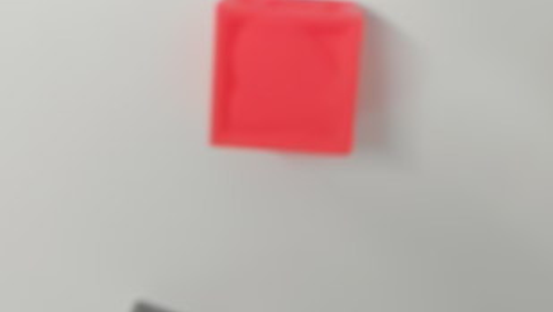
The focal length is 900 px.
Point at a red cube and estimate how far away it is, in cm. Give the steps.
Position in the image: (283, 49)
Endpoints: (215, 68), (357, 79)
Apparent size = √((357 - 215)² + (79 - 68)²) = 142 px
Actual size ≈ 5.3 cm
Distance from the camera = focal length × actual size / apparent size = 900 × 5.3 / 142 = 33.6 cm
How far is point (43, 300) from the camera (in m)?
0.42
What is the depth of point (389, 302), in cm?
41.7
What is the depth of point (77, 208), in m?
0.41
